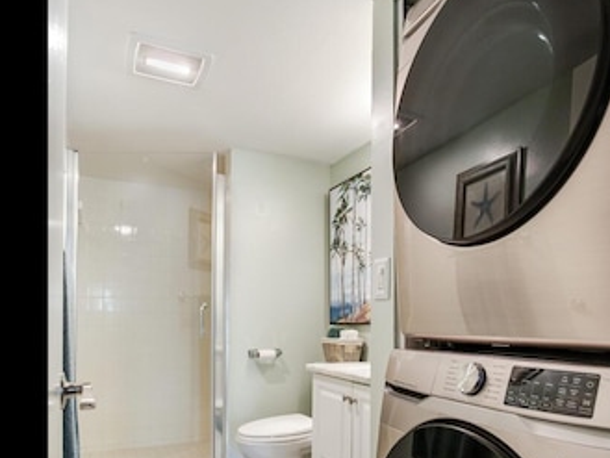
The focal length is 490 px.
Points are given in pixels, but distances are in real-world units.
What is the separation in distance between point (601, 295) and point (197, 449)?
3.36m

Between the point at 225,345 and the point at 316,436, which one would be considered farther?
the point at 225,345

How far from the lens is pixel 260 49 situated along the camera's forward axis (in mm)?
2172

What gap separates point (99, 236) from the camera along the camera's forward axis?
363cm

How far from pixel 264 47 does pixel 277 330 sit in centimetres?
182

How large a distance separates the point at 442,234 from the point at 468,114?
28cm

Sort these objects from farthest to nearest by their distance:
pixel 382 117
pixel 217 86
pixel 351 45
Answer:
pixel 217 86
pixel 351 45
pixel 382 117

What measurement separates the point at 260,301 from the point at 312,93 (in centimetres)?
140

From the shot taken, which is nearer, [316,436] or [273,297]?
[316,436]

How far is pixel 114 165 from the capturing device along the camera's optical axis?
358 cm

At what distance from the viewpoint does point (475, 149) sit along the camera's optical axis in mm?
1079

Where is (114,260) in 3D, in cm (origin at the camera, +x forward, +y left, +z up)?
(365, 137, -24)

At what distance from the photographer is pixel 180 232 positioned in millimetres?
3715

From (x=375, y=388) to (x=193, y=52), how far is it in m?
1.60

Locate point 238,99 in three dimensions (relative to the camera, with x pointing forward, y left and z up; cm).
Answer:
(264, 34, 67)

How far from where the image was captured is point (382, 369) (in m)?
1.58

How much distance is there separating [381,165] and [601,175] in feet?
2.89

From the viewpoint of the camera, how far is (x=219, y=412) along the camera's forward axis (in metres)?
3.04

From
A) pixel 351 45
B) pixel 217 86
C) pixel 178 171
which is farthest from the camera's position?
pixel 178 171

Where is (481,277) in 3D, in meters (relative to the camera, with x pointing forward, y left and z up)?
(1.03, -0.38, -0.10)

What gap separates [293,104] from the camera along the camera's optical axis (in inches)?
105

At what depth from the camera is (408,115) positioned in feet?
4.49

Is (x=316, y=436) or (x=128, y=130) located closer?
(x=316, y=436)
